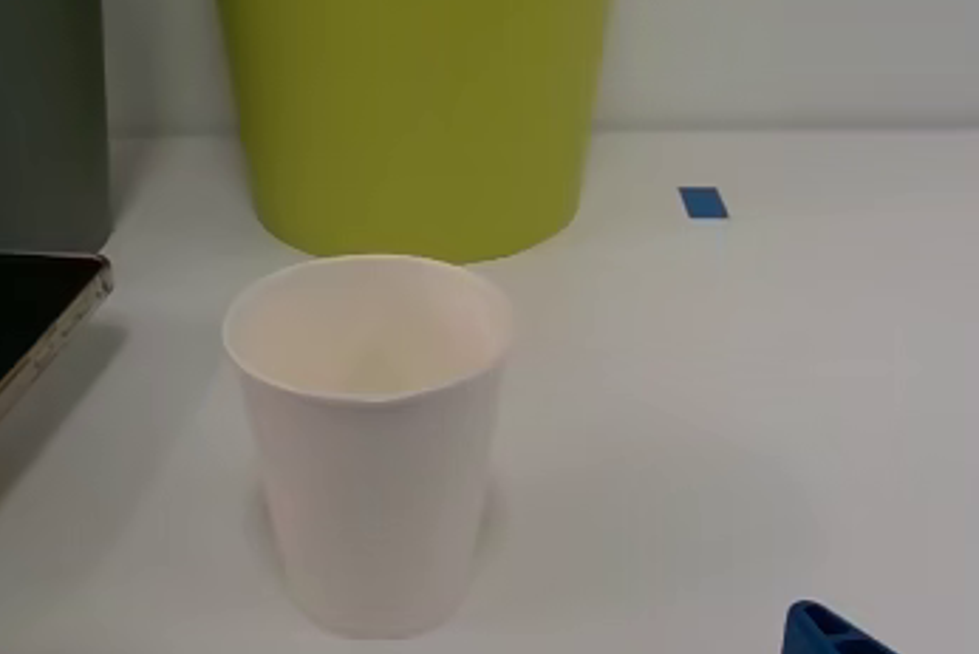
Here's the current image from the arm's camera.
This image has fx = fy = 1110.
The physical width of the small white paper cup comes out to 5 cm.
Physically, the small white paper cup is about 10 cm in length.
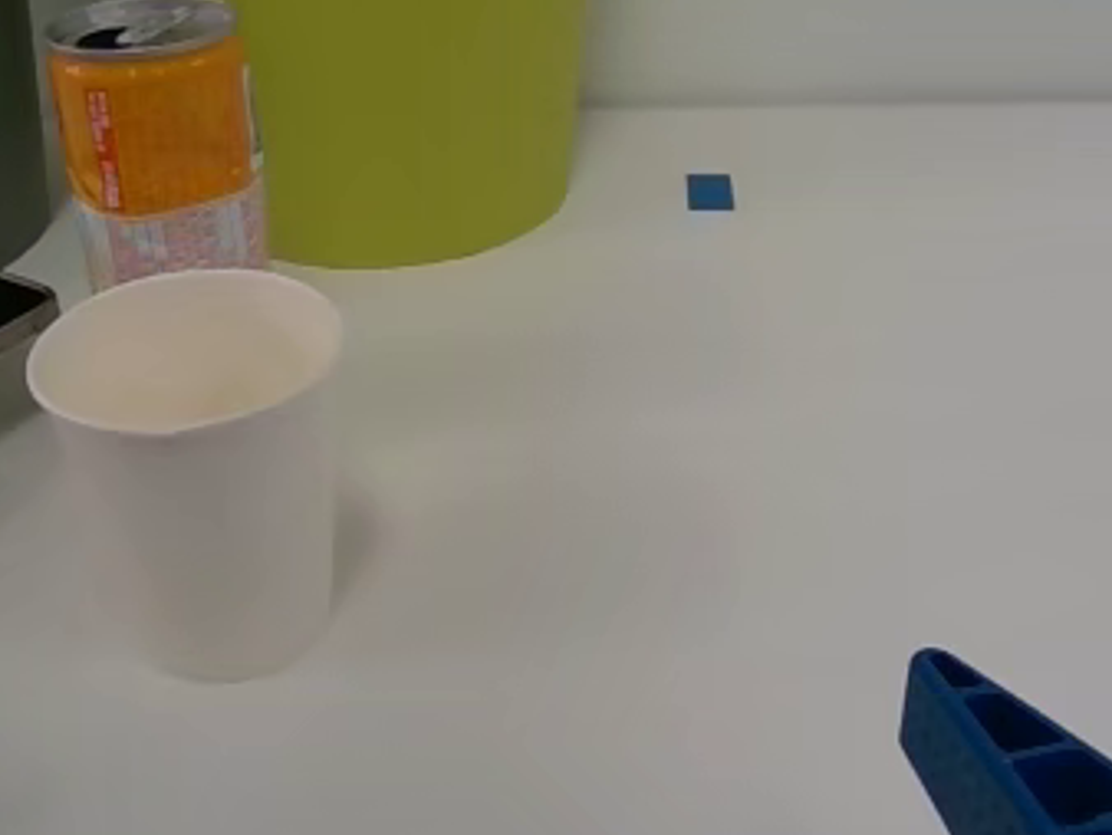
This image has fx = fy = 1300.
The physical width of the white paper cup comes out to 6 cm.
Physically, the white paper cup is about 10 cm in length.
